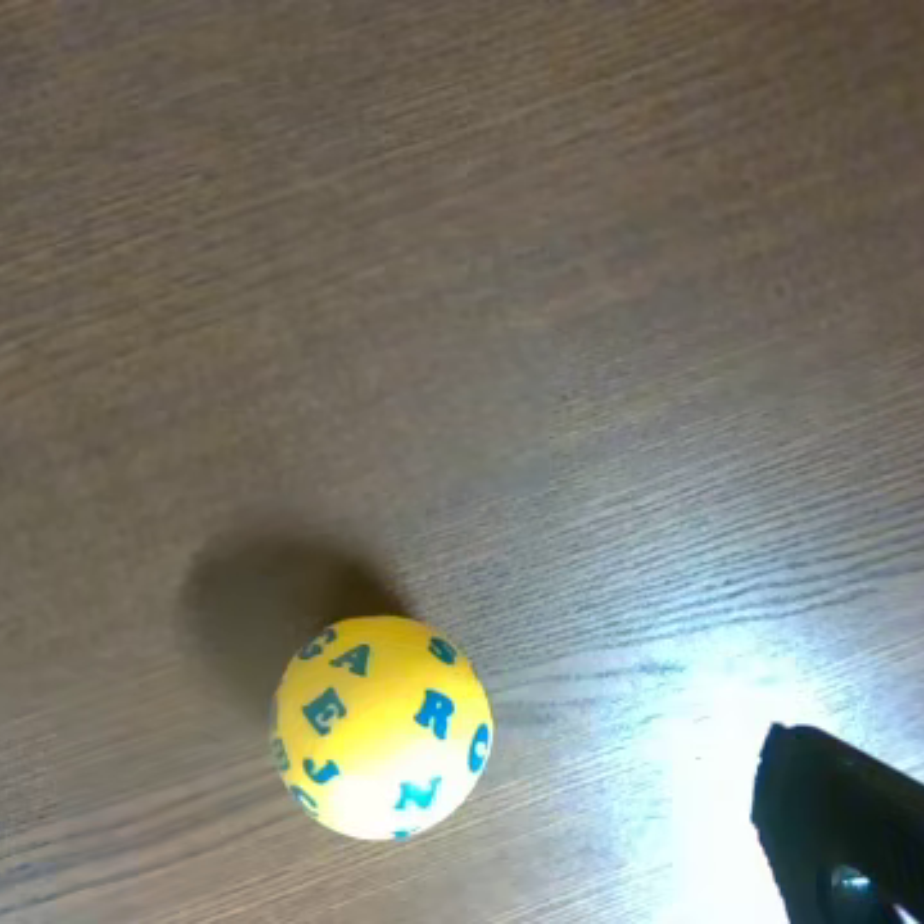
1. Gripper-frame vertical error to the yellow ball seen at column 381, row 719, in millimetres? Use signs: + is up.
-88
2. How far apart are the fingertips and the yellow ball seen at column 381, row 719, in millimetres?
137
